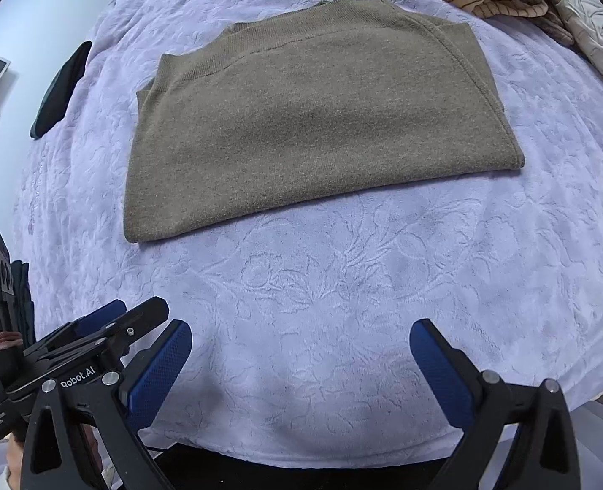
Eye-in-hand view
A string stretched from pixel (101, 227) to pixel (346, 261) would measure 32.9 cm.
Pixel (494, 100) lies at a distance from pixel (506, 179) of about 9.1 cm.
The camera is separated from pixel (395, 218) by 19.9 cm.
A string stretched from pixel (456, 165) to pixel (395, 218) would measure 7.7 cm.
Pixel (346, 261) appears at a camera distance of 20.2 cm.
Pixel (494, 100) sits 18.3 cm from the camera.
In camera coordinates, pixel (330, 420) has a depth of 17.5 cm.
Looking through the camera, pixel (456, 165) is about 19.0 cm away.
